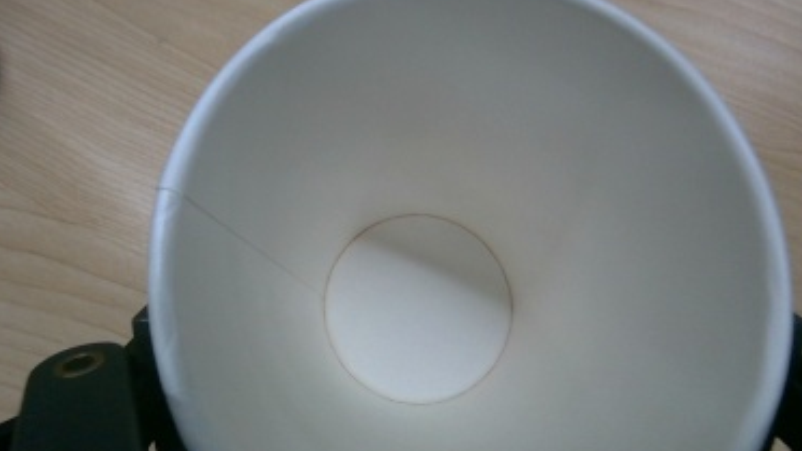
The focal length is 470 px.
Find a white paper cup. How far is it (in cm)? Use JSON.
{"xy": [460, 247], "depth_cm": 15.2}
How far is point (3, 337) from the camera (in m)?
0.146
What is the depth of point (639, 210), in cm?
8.6
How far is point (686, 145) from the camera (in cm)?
7.8
